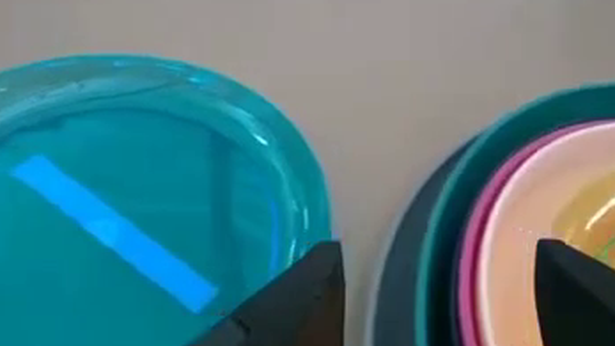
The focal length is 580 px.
**If the end effector travels 8 in straight along where it's pointed, does it stop short of the glossy light blue plate at <84, 201>? (Y/N)**
N.

**Which direction, left or right, aligns the end effector with the narrow blue strip at <110, 228>? Use a full sentence.**
Relative to the gripper, the narrow blue strip at <110, 228> is on the left.

**How far past the fingertips, in the pointing direction, is the narrow blue strip at <110, 228> in inches? Use a full sentence.**
Depth-wise, along the approach, the narrow blue strip at <110, 228> lies in front of the fingers by 3.4 in.

**Right or left: which way to slide the gripper toward the glossy light blue plate at <84, 201>? Use a full sentence.**
To grasp the glossy light blue plate at <84, 201>, the jaws have to slide left.

